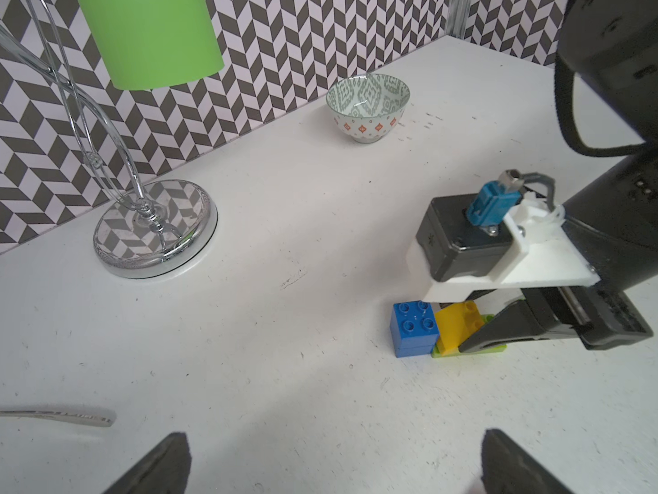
Tell me the distance between the camera and the spot at 464,251. [cm] Answer in JSON. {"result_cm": 13.9}
Tell me the distance between the camera and the spot at 450,231. [cm] Answer in JSON. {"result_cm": 14.4}
Tell me the distance between the camera and the spot at 470,200. [cm] Answer in JSON. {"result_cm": 15.8}
Tell me the distance between the camera and the spot at 219,407. [cm] Answer in JSON. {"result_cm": 24.3}
Tell me the distance between the camera and the spot at 251,398. [cm] Answer in JSON. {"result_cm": 24.7}
